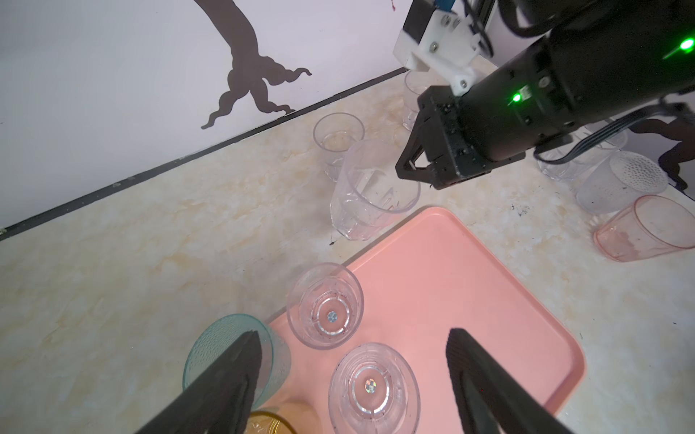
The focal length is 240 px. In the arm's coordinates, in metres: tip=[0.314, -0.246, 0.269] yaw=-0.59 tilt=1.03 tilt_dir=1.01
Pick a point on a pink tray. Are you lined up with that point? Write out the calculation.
Pink tray: pixel (435, 282)
Going straight down, the gripper lands at: (358, 364)
Offset right in the picture ≈ 0.115 m
Offset up in the picture ≈ 0.095 m
Picture right, in the arm's axes = (cos(yaw), sin(yaw)) = (cos(-0.59), sin(-0.59)) = (0.831, -0.556)
Picture up, in the arm's axes = (-sin(yaw), cos(yaw)) = (0.556, 0.831)
Move = offset right · picture right + offset up · picture up = 0.115 · (0.831, -0.556) + 0.095 · (0.556, 0.831) = (0.148, 0.015) m
Goal = tip + move = (0.314, -0.246) + (0.148, 0.015) = (0.462, -0.231) m
Distance to move = √(0.148² + 0.015²) = 0.149 m
Lined up (within 0.02 m)? 0.149 ≥ 0.02, so no
